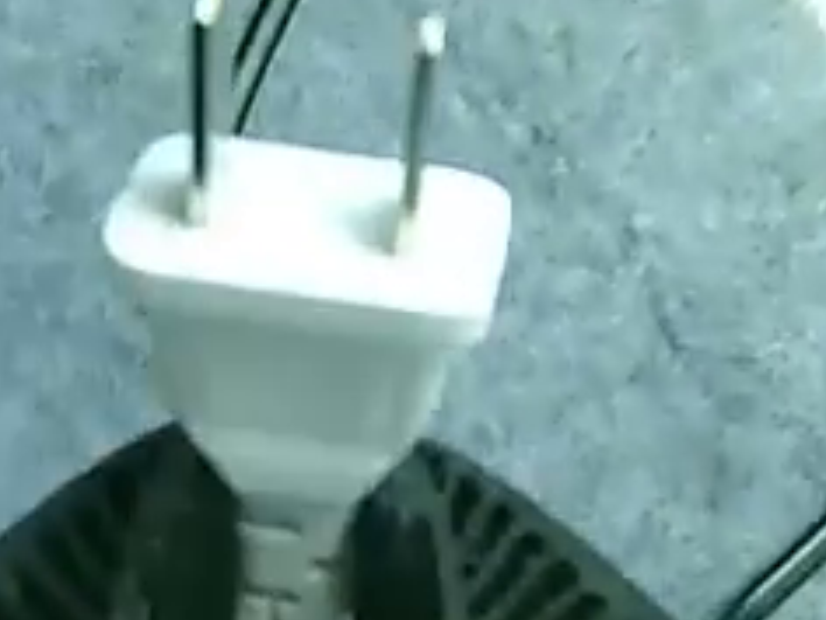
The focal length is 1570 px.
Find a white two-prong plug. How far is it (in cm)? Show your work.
Location: (313, 288)
Edge pixels: (106, 236), (442, 378)
Apparent size = sqrt((442 - 106)**2 + (378 - 236)**2) = 365 px
Physical size ~ 2.6 cm
Depth = focal length * physical size / apparent size = 1570 * 2.6 / 365 = 11.2 cm
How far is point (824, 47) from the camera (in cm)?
25.6
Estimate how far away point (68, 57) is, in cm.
24.1
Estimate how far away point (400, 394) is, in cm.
11.3
